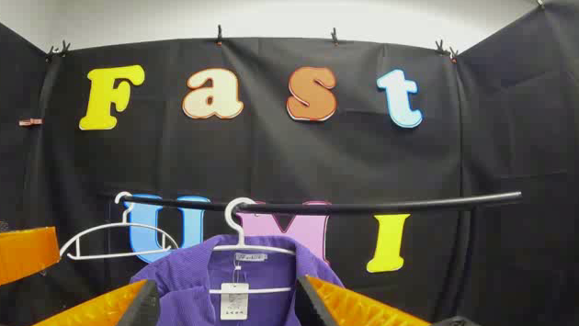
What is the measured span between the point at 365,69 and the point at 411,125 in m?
0.318

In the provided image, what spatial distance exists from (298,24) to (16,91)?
56.59 inches

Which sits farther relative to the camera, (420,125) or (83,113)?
(420,125)

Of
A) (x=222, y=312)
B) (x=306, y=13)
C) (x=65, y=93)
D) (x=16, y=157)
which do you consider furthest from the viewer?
(x=306, y=13)

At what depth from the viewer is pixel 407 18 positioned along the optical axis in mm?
1568

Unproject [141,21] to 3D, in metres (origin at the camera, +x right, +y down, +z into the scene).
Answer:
(-0.798, -0.913, 1.318)

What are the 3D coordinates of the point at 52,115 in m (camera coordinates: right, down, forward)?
(-0.944, -0.212, 0.888)

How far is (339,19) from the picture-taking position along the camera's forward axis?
1.476m

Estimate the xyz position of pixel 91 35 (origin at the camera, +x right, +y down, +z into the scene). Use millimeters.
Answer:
(-1112, -850, 1262)

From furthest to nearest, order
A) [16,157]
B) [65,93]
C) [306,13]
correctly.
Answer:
[306,13], [65,93], [16,157]

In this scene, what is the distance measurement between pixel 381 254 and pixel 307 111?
25.87 inches

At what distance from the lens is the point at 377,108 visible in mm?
1107

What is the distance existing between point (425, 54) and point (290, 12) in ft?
2.533

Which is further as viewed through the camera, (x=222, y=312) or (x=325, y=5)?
(x=325, y=5)

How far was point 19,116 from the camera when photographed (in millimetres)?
783

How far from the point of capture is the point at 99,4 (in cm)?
130.4

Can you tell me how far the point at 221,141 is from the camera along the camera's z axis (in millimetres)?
1001

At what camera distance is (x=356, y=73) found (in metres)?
1.129

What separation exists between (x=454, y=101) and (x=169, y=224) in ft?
4.388

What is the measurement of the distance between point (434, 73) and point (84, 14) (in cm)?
204.4

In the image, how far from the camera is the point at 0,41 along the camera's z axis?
25.81 inches

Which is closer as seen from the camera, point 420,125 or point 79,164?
point 79,164

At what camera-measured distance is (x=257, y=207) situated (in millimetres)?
452
